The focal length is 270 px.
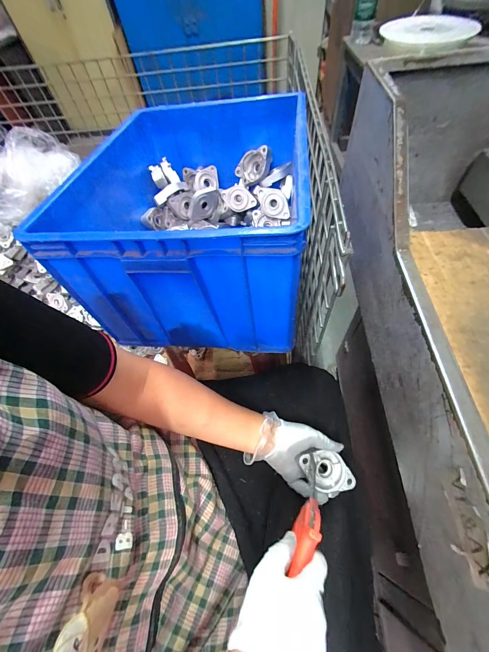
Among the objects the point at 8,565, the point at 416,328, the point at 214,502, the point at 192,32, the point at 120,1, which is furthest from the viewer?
the point at 192,32

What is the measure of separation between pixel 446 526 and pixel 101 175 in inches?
29.97

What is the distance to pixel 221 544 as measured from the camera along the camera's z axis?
378 mm

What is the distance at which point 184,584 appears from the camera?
1.062ft

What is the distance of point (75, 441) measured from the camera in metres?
0.217

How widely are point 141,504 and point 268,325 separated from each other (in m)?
0.325

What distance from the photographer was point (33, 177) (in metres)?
1.026

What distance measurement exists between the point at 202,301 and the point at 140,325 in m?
0.160

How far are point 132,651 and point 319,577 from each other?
0.200 m

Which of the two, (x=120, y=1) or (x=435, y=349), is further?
(x=120, y=1)

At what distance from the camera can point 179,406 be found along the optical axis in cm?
38.2

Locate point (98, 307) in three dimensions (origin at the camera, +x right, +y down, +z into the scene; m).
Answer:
(-0.275, -0.035, 0.507)

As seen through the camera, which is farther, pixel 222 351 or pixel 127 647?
pixel 222 351

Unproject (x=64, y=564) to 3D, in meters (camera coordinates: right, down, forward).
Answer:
(-0.130, 0.171, 0.193)

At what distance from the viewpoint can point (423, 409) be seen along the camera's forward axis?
0.277m

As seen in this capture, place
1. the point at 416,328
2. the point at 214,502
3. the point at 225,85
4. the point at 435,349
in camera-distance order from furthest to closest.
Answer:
the point at 225,85 → the point at 214,502 → the point at 416,328 → the point at 435,349

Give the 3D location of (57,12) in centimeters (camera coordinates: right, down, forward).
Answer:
(-123.1, -206.5, 176.9)

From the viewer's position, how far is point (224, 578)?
1.159 ft

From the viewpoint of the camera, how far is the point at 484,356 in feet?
0.887

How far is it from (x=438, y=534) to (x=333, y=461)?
0.208 meters

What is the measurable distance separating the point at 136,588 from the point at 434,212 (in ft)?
2.735

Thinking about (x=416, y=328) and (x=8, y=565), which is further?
(x=416, y=328)

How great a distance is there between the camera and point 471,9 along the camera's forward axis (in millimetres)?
1207
